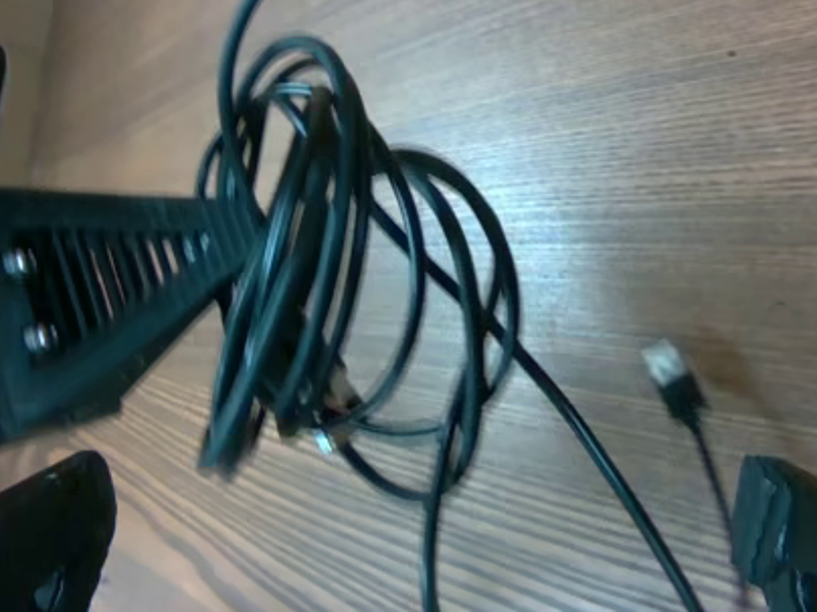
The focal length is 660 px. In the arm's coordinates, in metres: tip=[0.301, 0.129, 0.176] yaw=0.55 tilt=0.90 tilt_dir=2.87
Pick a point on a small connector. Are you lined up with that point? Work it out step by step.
Small connector: pixel (668, 366)
Spot straight below the gripper: (773, 416)
Gap right in the picture: about -0.037 m
Gap up in the picture: about 0.018 m
Picture right, in the arm's axes = (cos(yaw), sin(yaw)) = (cos(0.55), sin(0.55)) = (0.853, 0.523)
Picture up, in the arm's axes = (-sin(yaw), cos(yaw)) = (-0.523, 0.853)
Move = gap right * picture right + gap up * picture up = -0.037 * (0.853, 0.523) + 0.018 * (-0.523, 0.853) = (-0.041, -0.004) m
Goal = tip + move = (0.301, 0.129) + (-0.041, -0.004) = (0.260, 0.125) m
Length of the move = sqrt((-0.041)^2 + (-0.004)^2) = 0.041 m
Lined up (within 0.02 m)? 0.041 >= 0.02, so no
